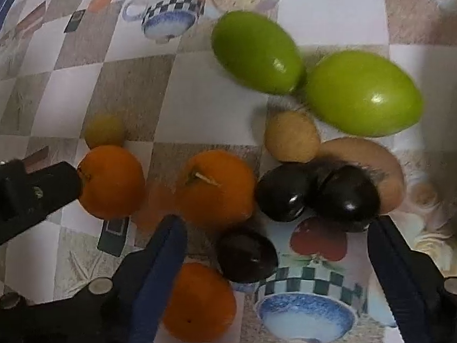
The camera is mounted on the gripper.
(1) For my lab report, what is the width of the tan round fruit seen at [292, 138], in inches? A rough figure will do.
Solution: roughly 1 inch
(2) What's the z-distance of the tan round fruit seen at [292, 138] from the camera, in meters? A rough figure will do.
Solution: roughly 0.14 meters
